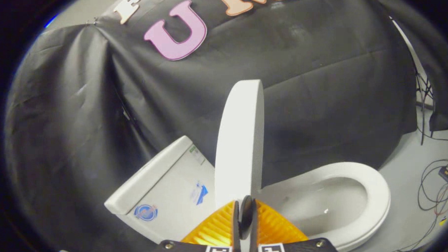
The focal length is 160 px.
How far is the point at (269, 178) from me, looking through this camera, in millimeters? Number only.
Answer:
756
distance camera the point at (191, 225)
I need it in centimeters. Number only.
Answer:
31.0
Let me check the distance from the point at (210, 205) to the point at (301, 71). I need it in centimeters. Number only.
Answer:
61.5
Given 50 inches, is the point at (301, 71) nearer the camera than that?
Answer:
Yes
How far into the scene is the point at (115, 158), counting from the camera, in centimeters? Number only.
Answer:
51.9
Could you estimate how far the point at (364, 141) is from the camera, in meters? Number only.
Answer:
0.523
